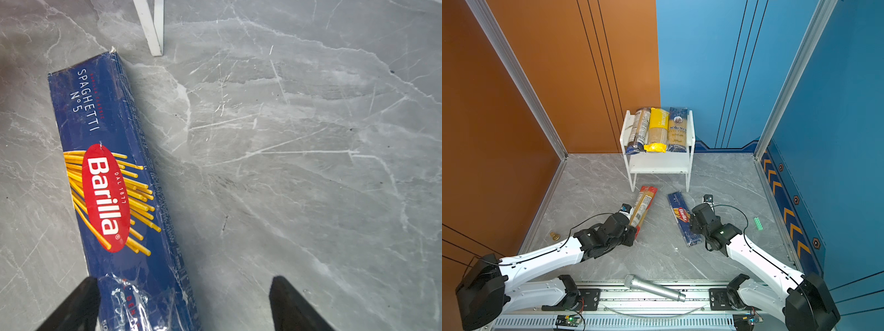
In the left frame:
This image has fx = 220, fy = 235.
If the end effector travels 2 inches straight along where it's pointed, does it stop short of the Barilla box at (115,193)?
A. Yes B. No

A

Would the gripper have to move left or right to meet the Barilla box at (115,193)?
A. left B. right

A

